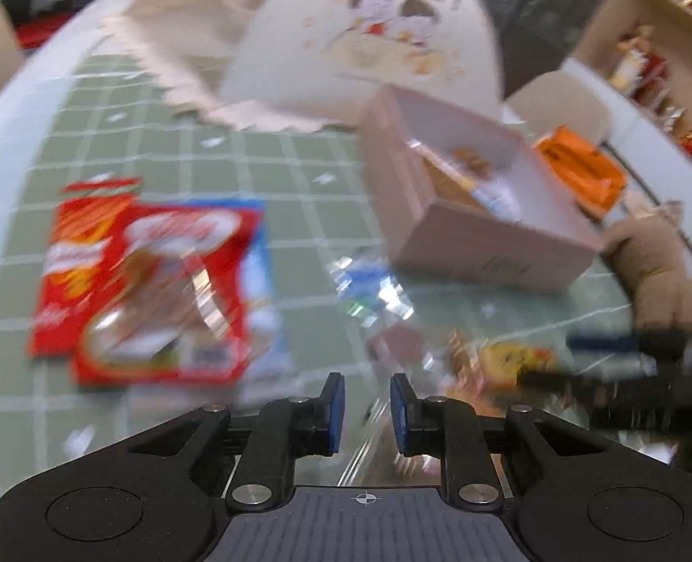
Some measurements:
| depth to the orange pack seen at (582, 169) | 47.6 centimeters |
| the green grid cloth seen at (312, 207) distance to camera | 30.0 centimeters |
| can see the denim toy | No |
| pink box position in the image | (467, 238) |
